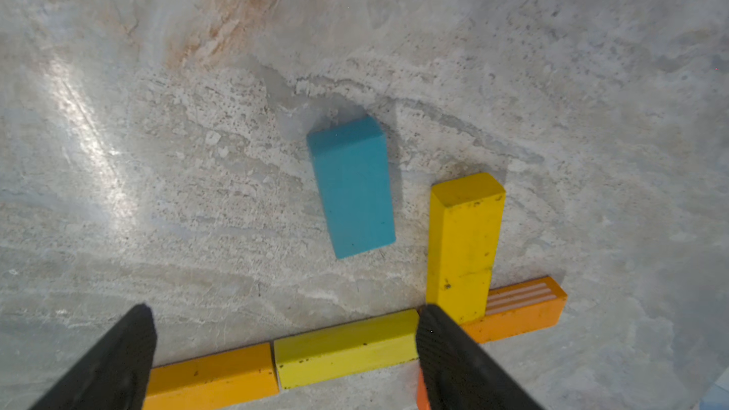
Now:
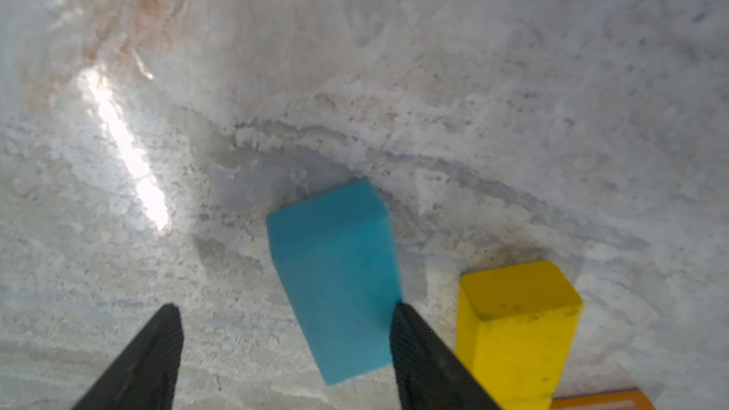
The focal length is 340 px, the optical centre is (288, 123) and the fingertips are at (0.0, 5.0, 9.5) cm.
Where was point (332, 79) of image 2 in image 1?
[358, 48]
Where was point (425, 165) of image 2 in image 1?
[410, 105]
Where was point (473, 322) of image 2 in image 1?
[440, 210]
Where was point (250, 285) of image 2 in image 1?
[292, 199]
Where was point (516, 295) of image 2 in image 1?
[466, 191]
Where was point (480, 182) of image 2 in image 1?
[443, 116]
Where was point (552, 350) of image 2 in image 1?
[489, 230]
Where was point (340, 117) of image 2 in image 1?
[361, 73]
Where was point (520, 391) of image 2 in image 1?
[471, 265]
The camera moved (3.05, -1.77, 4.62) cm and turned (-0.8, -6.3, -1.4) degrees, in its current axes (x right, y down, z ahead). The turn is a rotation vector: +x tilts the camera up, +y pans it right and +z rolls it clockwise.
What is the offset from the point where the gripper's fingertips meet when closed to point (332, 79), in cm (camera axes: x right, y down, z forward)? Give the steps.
Same point in image 1: (358, 48)
Lens distortion: small
Corrected for the turn = (358, 48) rotated by (0.8, 6.3, 1.4) degrees = (400, 43)
Disparity in x = 400 - 332 = 68 px
Pixels from centre = 400 - 288 = 112 px
Depth = (focal length * move right - pixels from centre * move ahead) / disparity = (340 * 3.05 - 112 * 4.62) / 68 = (1037 - 517.44) / 68 = 519.56 / 68 = 7.6 cm
Right of the camera = (x - centre x) * depth / focal length = (332 - 288) * 7.6 / 340 = 1.0 cm
Down from the camera = (y - centre y) * depth / focal length = (79 - 123) * 7.6 / 340 = -1.0 cm
From the fingertips = (right, down, depth) - fingertips = (1.0, -1.0, 7.6) - (0.0, 5.0, 9.5) = (1.0, -6.0, -1.9) cm
Is that point where the fingertips would close? no
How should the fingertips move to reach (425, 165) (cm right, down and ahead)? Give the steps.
Same point in image 1: (410, 105)
Lens distortion: small
Corrected for the turn = (410, 105) rotated by (0.8, 6.3, 1.4) degrees = (455, 103)
Disparity in y = 103 - 165 = -62 px
Pixels from centre = 103 - 123 = -20 px
Depth = (focal length * move down - pixels from centre * move ahead) / disparity = (340 * (-1.77) - (-20) * 4.62) / (-62) = (-601.8 - (-92.4)) / (-62) = -509.4 / (-62) = 8.2 cm
Right of the camera = (x - centre x) * depth / focal length = (425 - 288) * 8.2 / 340 = 3.3 cm
Down from the camera = (y - centre y) * depth / focal length = (165 - 123) * 8.2 / 340 = 1.0 cm
From the fingertips = (right, down, depth) - fingertips = (3.3, 1.0, 8.2) - (0.0, 5.0, 9.5) = (3.3, -4.0, -1.3) cm
Is that point where the fingertips would close? no
